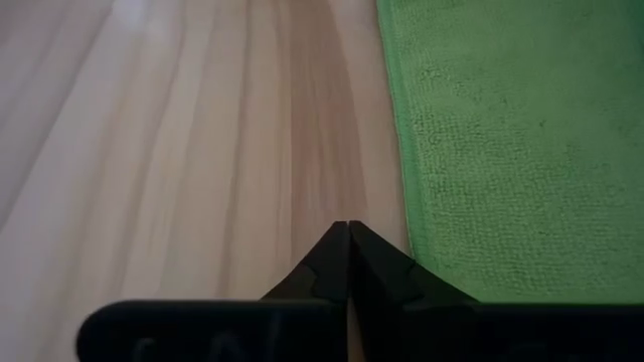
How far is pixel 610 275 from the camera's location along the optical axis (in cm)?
9.1

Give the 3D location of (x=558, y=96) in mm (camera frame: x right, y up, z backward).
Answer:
(85, 32, -116)

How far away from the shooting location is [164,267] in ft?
0.333

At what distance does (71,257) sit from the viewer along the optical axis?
4.03 inches

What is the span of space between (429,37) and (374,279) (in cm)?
11.0

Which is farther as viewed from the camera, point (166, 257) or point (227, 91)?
point (227, 91)

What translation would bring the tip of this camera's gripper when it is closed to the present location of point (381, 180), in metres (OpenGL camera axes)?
(0.009, 0.020, -0.001)

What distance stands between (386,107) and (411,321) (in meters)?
0.088

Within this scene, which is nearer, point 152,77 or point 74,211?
point 74,211

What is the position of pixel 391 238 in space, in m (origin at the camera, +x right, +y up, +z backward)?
(0.021, -0.017, -0.101)

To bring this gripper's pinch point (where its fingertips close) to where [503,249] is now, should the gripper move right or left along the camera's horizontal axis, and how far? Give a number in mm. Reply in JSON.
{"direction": "right", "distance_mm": 43}

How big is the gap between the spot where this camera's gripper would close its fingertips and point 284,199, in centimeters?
2.8

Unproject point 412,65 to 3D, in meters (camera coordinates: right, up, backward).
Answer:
(0.035, 0.048, -0.131)

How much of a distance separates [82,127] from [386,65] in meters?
0.122

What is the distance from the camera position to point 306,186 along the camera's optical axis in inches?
4.43

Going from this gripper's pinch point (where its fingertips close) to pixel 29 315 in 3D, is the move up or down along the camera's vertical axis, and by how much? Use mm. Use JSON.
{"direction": "down", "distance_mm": 20}

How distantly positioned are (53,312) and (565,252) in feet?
0.499

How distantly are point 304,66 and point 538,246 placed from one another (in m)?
0.108

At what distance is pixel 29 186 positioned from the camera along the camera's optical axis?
11.5 cm

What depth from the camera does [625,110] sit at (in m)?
0.112

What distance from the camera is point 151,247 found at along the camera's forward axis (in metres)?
0.104

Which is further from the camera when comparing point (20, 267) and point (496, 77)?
point (496, 77)

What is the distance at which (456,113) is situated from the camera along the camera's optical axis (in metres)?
0.118

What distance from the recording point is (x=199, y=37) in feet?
0.464

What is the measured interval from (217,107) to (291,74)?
0.110 feet
